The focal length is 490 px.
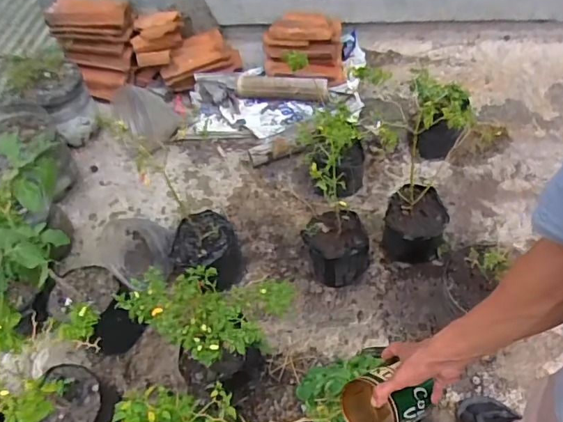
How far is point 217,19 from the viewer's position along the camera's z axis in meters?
2.123

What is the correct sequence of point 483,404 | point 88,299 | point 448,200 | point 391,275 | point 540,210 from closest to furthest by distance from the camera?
point 540,210, point 483,404, point 88,299, point 391,275, point 448,200

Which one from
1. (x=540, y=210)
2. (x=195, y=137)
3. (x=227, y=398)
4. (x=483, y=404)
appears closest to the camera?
(x=540, y=210)

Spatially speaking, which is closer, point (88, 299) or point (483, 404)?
point (483, 404)

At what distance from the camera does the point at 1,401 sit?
0.857 metres

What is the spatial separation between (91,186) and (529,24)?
1833mm

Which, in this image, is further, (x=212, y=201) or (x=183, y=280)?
(x=212, y=201)

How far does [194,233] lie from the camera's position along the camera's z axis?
1458mm

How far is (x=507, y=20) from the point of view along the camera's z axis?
6.454 feet

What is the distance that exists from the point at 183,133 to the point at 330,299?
880 millimetres

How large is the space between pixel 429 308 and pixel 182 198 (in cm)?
92.0

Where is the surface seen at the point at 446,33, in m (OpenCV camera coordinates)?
(0.689, -0.737, 2.038)

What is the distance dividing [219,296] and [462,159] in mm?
1142

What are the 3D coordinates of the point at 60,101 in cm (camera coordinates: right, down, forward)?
(-72.4, -35.8, 176.0)

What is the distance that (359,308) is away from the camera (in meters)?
1.454

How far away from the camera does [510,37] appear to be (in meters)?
2.027

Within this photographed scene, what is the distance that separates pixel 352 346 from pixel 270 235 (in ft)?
1.525

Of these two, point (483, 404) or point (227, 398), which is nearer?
point (227, 398)

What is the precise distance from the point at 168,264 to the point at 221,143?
25.97 inches

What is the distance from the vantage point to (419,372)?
58.9 centimetres

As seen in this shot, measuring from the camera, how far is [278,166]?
1.819 meters

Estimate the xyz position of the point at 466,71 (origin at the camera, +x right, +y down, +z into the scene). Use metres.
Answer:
(0.772, -0.581, 2.025)

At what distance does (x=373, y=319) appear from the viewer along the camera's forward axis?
1434 millimetres
